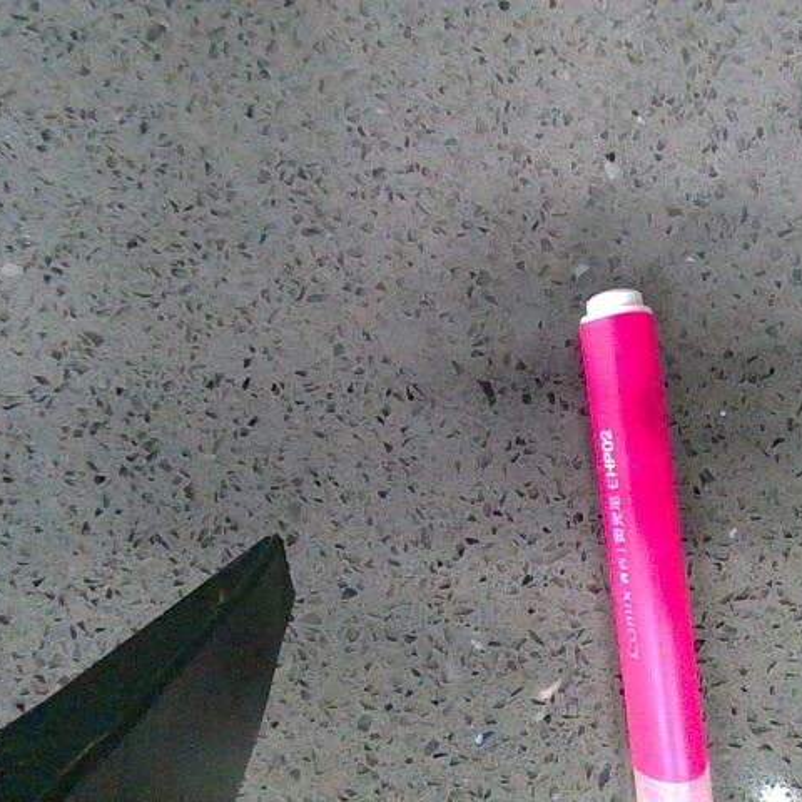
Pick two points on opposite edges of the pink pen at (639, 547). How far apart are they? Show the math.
Physical span ≈ 1.5 cm
Endpoints: (606, 552), (681, 543)
Span in the image = √((681 − 606)² + (552 − 543)²) = 76 px
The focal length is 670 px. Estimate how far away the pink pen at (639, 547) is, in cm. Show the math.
Depth = focal length × physical span / span in the image = 670 × 1.5 / 76 = 13.2 cm
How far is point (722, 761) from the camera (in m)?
0.138
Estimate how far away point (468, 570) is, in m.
0.139
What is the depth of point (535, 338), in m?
0.142
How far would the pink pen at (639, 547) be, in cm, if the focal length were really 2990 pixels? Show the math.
Depth = focal length × physical span / span in the image = 2990 × 1.5 / 76 = 59.0 cm
